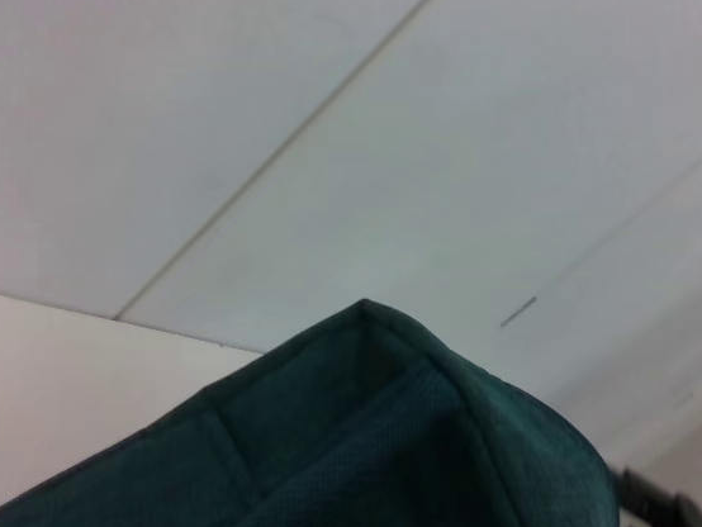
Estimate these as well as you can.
How far apart, point to point, are pixel (123, 284) and pixel (470, 103) in meters? Digits only.
Answer: 0.228
I'd like the distance from the camera to pixel (123, 284). Report lengths in meters. Digits only.
Answer: 0.442
How far is pixel (470, 166) located from pixel (327, 193) in meters? Digits only.
Answer: 0.107
What distance separates pixel (389, 72) from pixel (199, 189) in meters? Digits only.
Answer: 0.118
What's the depth to pixel (389, 72) in meters? Digits only.
Answer: 0.411
Pixel (470, 103) closer than 0.9 m to the lens? Answer yes or no.
Answer: yes
In this picture, how far from the camera is pixel (327, 193) in meters? Digits only.
Answer: 0.462
Which one is less deep in the scene, pixel (470, 166) or pixel (236, 41)?
Answer: pixel (236, 41)
